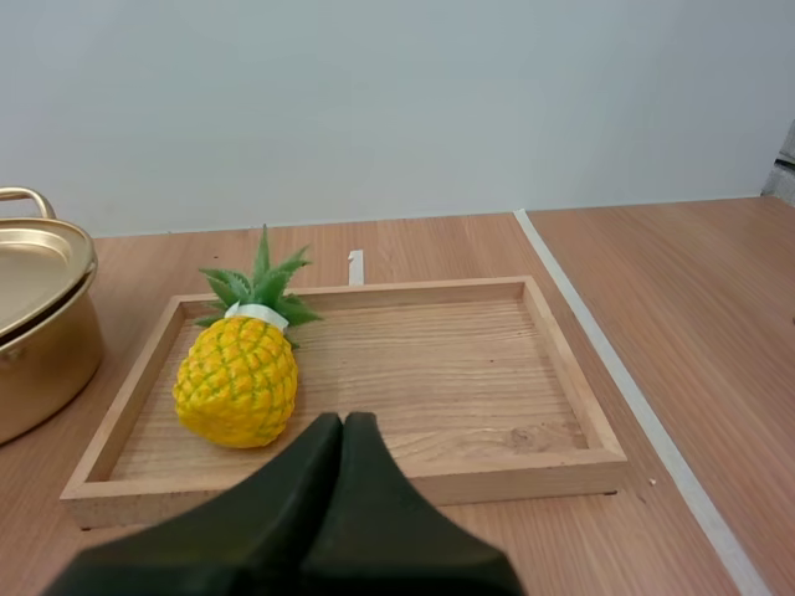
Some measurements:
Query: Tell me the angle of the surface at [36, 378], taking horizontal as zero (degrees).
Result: 79°
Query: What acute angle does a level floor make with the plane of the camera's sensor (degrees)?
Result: 54°
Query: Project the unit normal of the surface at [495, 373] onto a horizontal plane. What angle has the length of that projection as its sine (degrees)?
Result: 1°
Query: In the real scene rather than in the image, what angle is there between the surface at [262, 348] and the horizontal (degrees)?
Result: 38°
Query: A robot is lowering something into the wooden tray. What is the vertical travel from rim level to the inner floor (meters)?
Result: 0.016 meters
